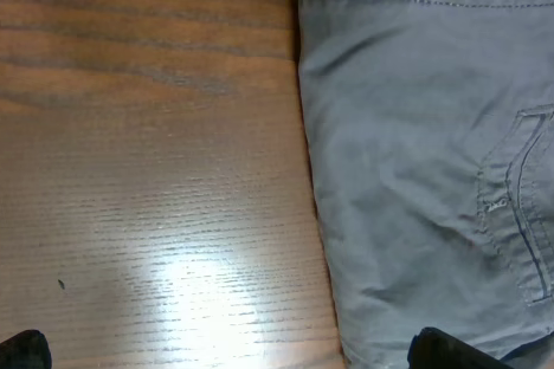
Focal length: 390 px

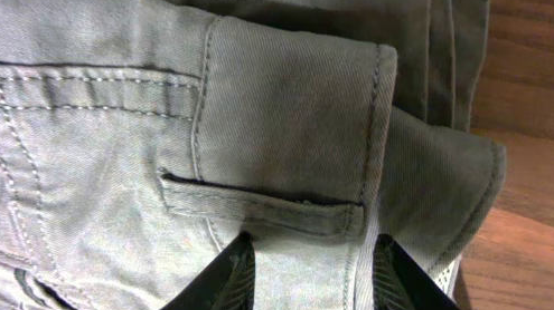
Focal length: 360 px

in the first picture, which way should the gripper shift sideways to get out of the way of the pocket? left
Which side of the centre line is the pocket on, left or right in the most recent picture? left
